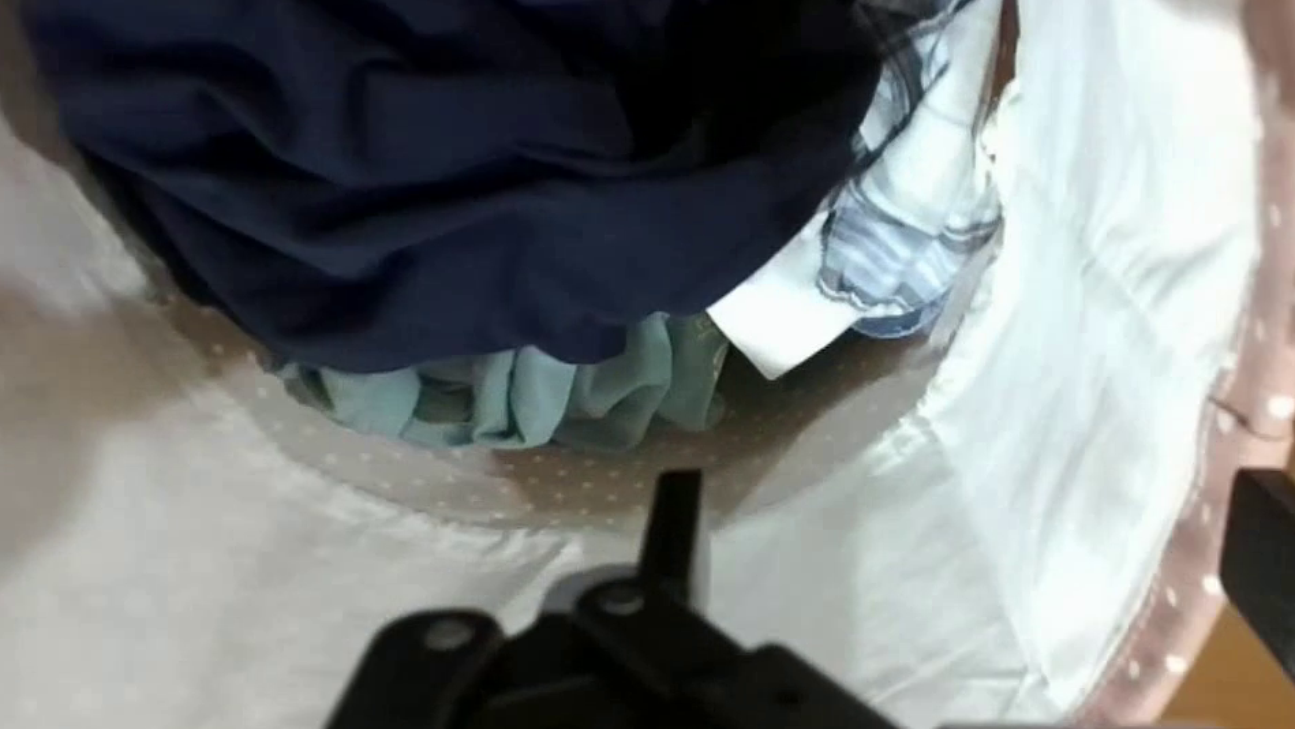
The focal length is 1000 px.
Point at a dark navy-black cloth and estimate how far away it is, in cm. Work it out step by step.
Position in the image: (452, 178)
Opposite edges: (74, 146), (849, 146)
Apparent size = 849 - 74 = 775 px
Actual size ≈ 24.6 cm
Distance = focal length * actual size / apparent size = 1000 * 24.6 / 775 = 31.7 cm
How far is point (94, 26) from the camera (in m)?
0.287
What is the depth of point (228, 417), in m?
0.393
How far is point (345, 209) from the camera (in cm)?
32.1
